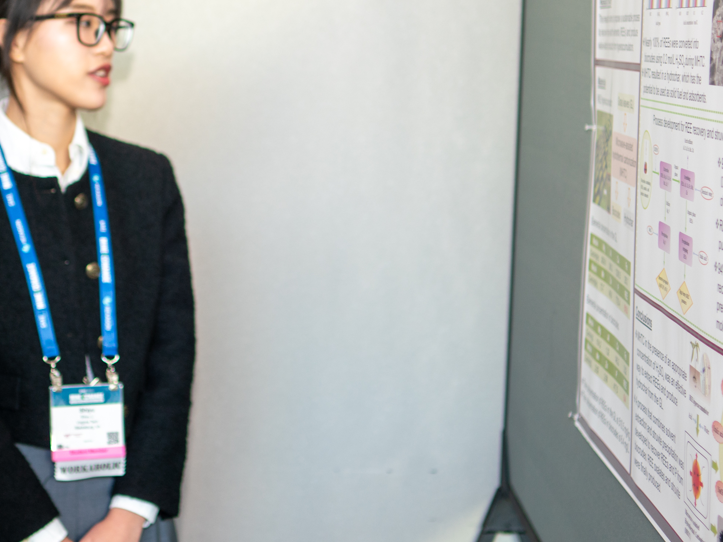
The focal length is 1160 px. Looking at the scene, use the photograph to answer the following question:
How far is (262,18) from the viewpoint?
7.61 ft

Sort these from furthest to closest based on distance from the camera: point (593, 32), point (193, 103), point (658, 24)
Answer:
point (193, 103)
point (593, 32)
point (658, 24)

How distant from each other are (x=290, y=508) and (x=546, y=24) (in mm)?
1140

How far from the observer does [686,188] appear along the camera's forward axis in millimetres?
1322

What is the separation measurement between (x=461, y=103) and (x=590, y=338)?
0.78 metres

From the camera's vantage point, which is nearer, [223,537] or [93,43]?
[93,43]

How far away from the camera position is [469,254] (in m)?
2.45

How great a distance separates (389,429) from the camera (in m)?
2.50

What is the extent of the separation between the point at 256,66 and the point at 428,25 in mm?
363

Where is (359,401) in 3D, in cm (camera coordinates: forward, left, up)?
(249, 1, -27)

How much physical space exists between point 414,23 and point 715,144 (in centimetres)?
120

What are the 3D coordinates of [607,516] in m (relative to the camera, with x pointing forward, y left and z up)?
(1.69, -0.34, -0.34)

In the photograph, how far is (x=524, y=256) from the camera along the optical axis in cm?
233

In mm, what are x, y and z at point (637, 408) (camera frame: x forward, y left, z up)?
(1514, -346, -172)

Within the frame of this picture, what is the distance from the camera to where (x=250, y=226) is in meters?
2.40

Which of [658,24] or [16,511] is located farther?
[16,511]

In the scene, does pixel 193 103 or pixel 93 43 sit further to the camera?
pixel 193 103

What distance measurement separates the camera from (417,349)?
2.48 m

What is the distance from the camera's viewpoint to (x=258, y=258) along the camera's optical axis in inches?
95.0

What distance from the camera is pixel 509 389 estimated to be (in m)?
2.47

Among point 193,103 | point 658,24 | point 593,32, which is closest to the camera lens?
point 658,24

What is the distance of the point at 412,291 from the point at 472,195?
9.3 inches

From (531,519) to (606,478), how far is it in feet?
1.85
